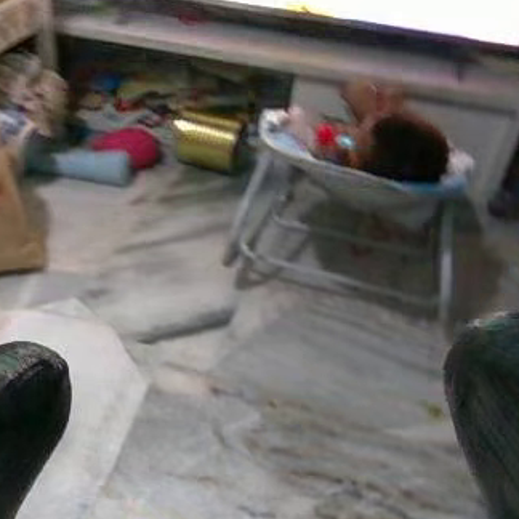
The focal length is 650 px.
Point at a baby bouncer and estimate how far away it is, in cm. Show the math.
Pixel: (412, 207)
Edge pixels: (249, 184), (453, 237)
Size in pixels = sqrt((453 - 249)^2 + (237 - 184)^2) = 211 px
Physical size ≈ 38.2 cm
Distance = focal length * physical size / size in pixels = 650 * 38.2 / 211 = 117.7 cm
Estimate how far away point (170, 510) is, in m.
0.956
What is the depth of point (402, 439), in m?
1.080
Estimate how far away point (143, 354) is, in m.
1.191
